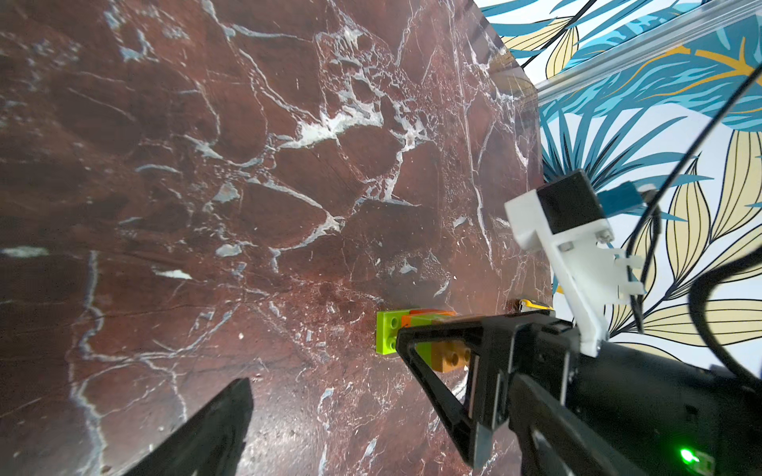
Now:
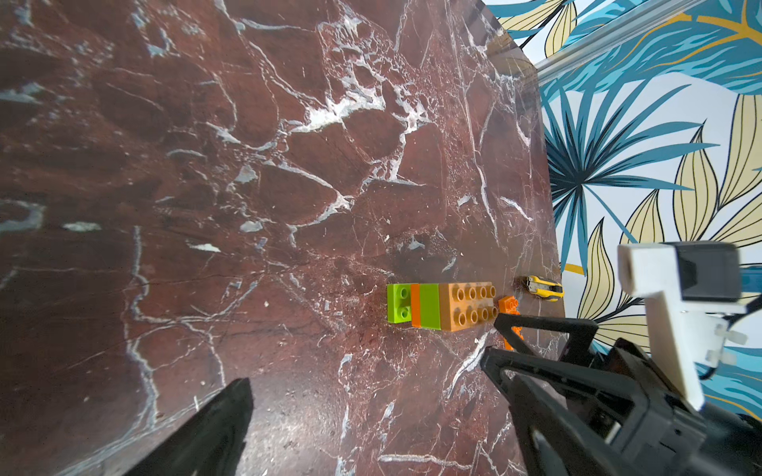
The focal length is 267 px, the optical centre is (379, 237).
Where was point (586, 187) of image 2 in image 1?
hidden
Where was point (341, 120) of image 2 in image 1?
[335, 136]
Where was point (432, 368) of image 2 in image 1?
[419, 399]
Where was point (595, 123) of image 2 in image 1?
[592, 147]
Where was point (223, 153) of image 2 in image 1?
[201, 169]
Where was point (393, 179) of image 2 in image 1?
[387, 199]
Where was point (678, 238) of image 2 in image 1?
[669, 269]
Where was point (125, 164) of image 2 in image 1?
[85, 180]
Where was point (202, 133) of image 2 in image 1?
[179, 146]
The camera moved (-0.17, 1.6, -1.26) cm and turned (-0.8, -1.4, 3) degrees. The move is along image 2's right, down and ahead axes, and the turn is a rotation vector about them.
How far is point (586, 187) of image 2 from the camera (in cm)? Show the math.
Match in image 1: hidden, so can't triangulate
Estimated depth ≈ 58.9 cm
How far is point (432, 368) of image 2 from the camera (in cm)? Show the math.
Match in image 1: (419, 399)
Lens distortion: small, but non-square pixels can throw off triangulation
Estimated depth ≈ 27.1 cm
